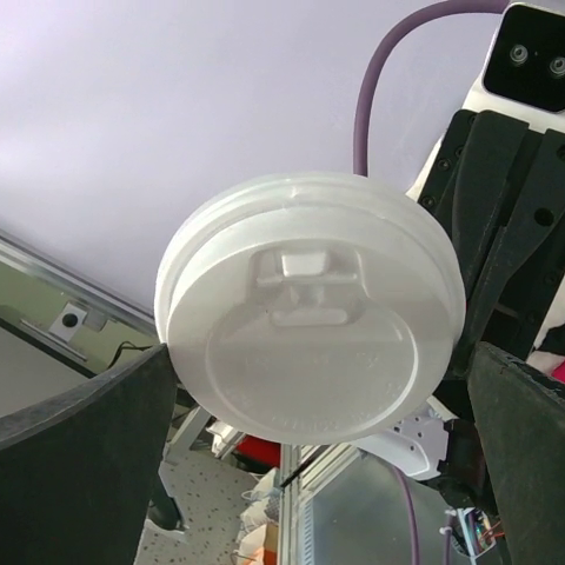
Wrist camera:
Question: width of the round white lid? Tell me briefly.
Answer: I'd put it at 8.1 centimetres.

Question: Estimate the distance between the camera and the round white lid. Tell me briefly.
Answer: Its depth is about 12.7 centimetres.

